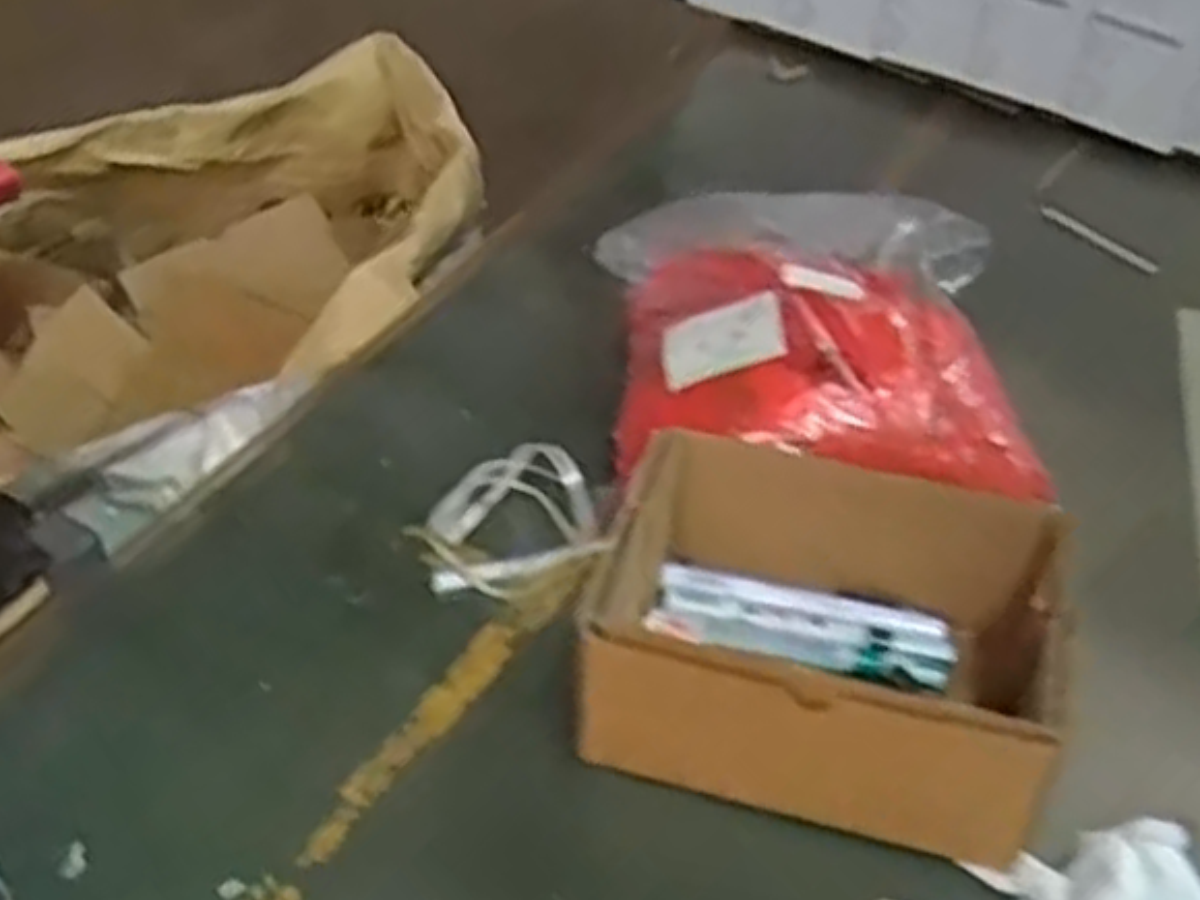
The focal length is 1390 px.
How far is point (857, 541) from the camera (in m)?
0.608
